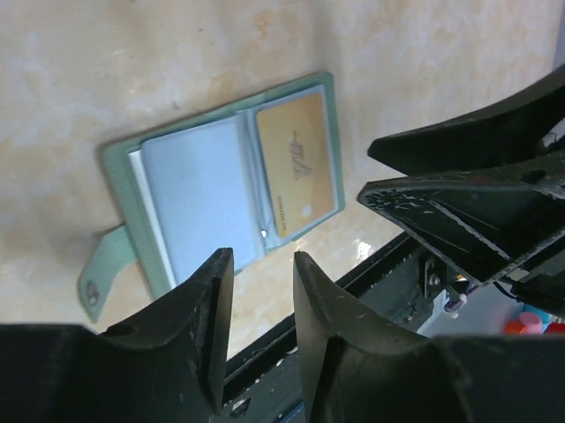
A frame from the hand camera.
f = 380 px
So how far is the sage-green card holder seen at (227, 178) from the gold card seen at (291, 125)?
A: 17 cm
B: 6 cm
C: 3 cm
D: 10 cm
B
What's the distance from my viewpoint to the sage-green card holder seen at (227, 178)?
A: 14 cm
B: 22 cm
B
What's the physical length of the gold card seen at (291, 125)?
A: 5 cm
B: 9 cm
B
